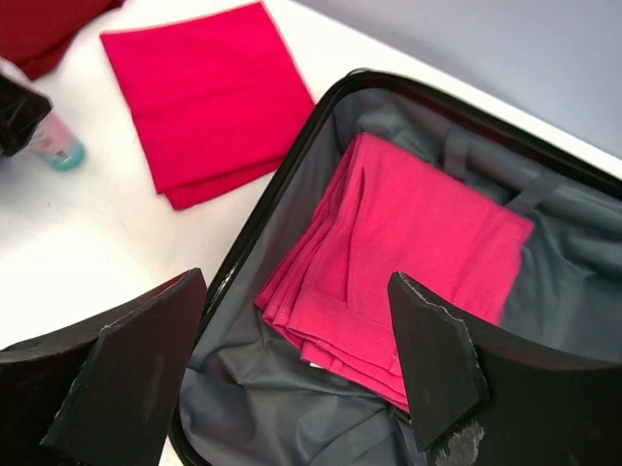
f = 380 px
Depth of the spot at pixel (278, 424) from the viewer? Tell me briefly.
The spot at pixel (278, 424) sits 14 inches from the camera.
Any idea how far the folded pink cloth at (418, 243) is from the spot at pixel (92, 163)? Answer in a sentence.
In the real scene, the folded pink cloth at (418, 243) and the spot at pixel (92, 163) are separated by 15 inches, point to point.
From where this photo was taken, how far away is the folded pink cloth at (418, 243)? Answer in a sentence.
Seen from the camera, the folded pink cloth at (418, 243) lies at a depth of 16 inches.
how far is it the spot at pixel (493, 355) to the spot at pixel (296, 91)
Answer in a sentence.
The actual distance between the spot at pixel (493, 355) and the spot at pixel (296, 91) is close to 19 inches.
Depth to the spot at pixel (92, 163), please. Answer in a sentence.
From the look of it, the spot at pixel (92, 163) is 18 inches from the camera.
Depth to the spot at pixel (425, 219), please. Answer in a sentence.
The spot at pixel (425, 219) appears at a camera distance of 16 inches.
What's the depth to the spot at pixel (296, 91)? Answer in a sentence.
The camera is separated from the spot at pixel (296, 91) by 19 inches.
